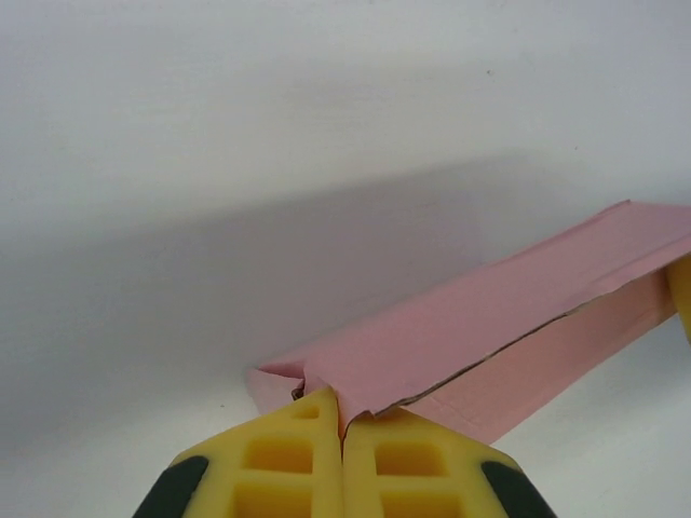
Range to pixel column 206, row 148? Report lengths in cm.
Around 21.7 centimeters.
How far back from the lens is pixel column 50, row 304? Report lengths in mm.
The camera is 177 millimeters from pixel column 50, row 304.
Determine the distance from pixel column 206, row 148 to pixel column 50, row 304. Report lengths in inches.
My estimate is 4.0 inches.
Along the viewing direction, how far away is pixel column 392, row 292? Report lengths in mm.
Approximately 226 millimeters.
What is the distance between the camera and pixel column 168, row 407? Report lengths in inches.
Its depth is about 7.1 inches.
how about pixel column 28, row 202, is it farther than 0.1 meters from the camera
yes
